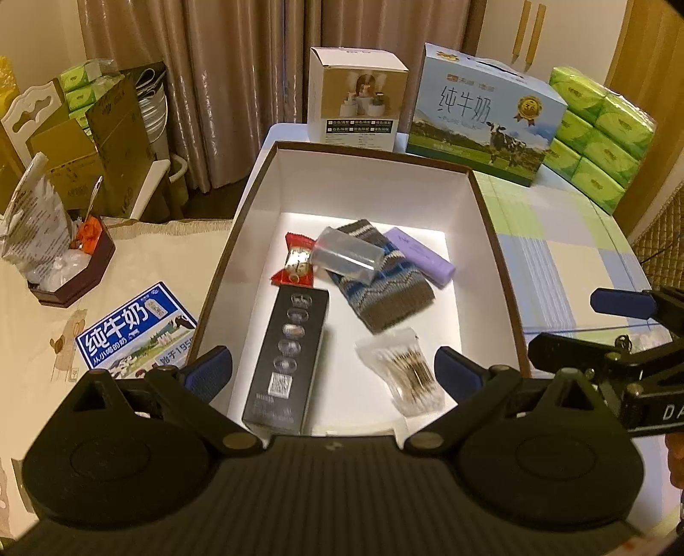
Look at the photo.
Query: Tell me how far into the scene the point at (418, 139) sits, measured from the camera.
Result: Estimated at 53.6cm.
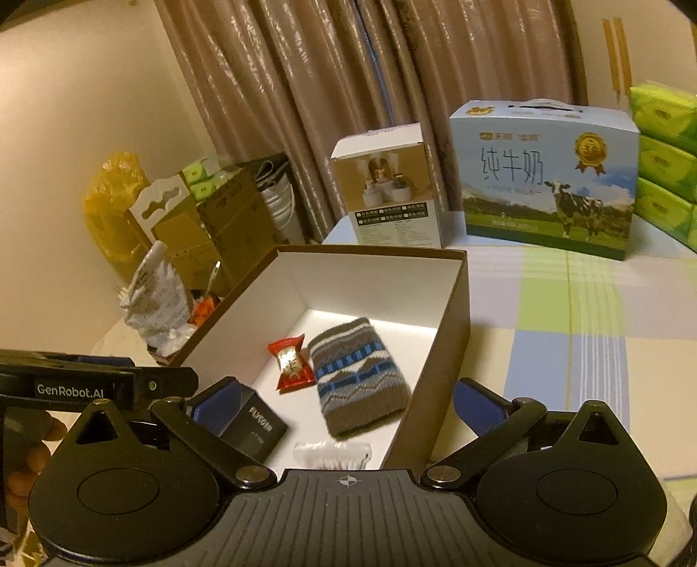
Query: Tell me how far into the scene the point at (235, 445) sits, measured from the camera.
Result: Estimated at 27.5cm.
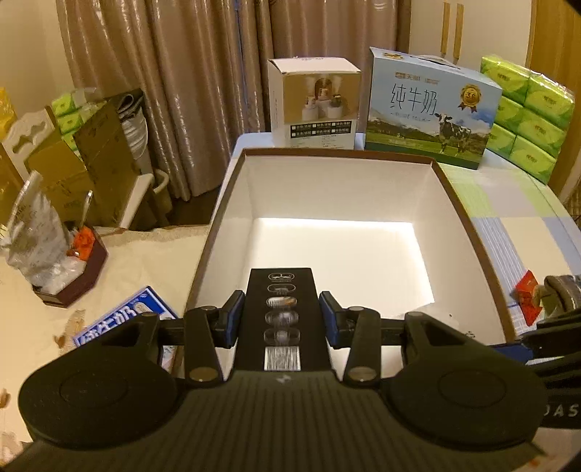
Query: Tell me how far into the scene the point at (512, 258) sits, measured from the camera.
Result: Estimated at 31.4cm.
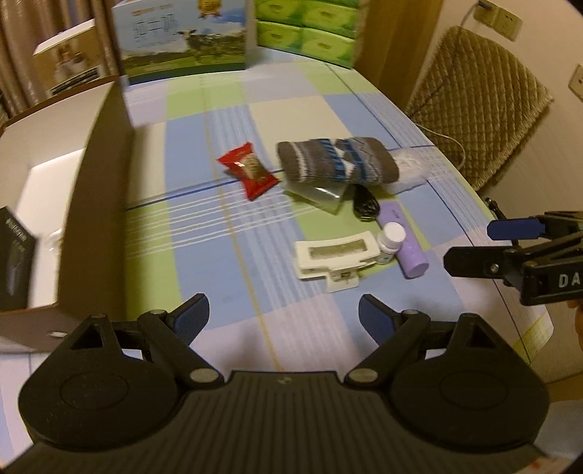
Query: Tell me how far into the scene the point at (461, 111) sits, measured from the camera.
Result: Estimated at 66.6cm.
